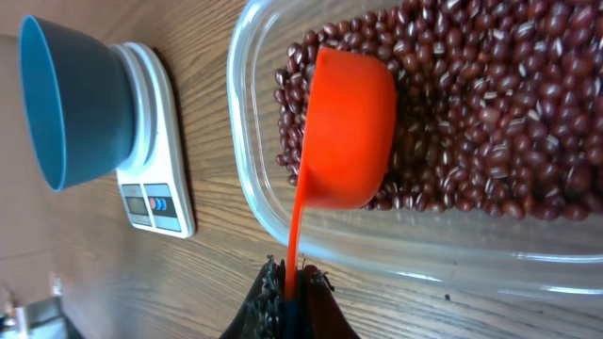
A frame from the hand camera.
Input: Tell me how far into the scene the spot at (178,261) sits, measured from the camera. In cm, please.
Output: 37.1
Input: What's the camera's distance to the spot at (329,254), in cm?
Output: 12.2
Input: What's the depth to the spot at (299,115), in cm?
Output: 15.0
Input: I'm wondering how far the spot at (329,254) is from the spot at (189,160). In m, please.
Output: 0.242
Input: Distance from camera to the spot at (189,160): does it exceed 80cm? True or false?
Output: False
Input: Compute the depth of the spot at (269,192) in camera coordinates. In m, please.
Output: 0.149
